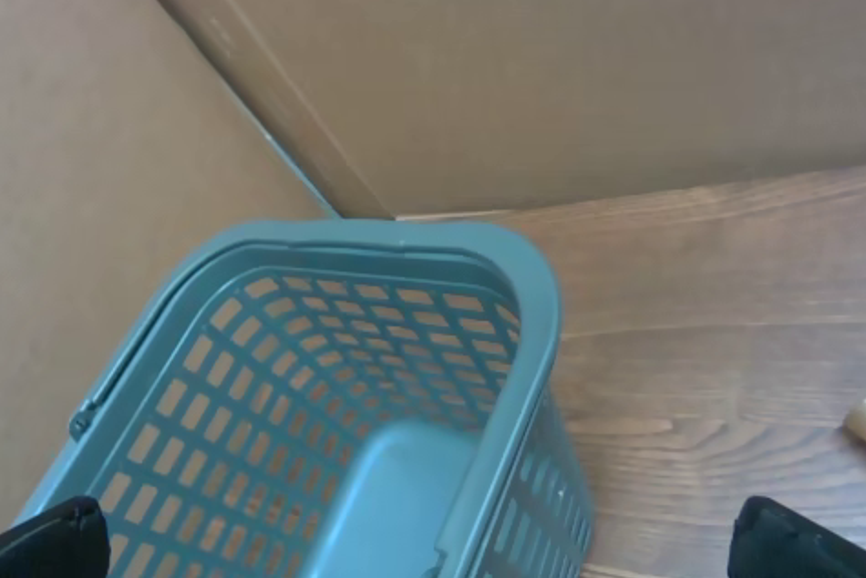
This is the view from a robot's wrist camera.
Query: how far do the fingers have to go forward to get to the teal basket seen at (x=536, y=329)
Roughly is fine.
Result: approximately 15 centimetres
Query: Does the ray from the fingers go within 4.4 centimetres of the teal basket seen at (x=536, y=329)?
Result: no
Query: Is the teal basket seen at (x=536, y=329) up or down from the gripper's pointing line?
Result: down
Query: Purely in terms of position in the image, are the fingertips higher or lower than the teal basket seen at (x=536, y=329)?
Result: lower
